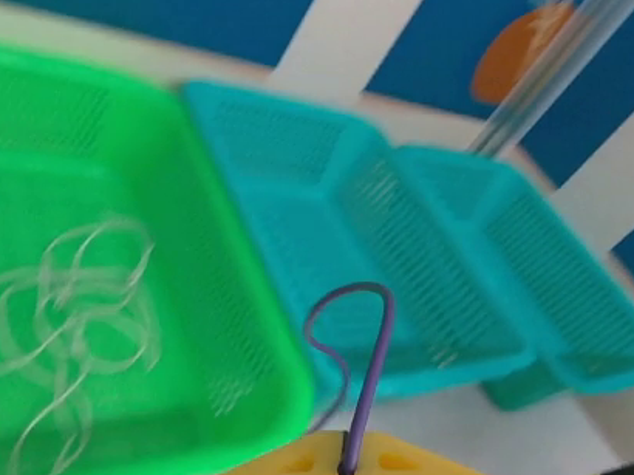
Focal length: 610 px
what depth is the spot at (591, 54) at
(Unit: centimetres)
79.4 cm

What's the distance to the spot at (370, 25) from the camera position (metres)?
0.645 m

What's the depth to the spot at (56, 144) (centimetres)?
54.3 cm

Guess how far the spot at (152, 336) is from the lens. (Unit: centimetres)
47.4 cm

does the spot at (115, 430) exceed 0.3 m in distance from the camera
yes

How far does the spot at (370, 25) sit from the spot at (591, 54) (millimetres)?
344 mm

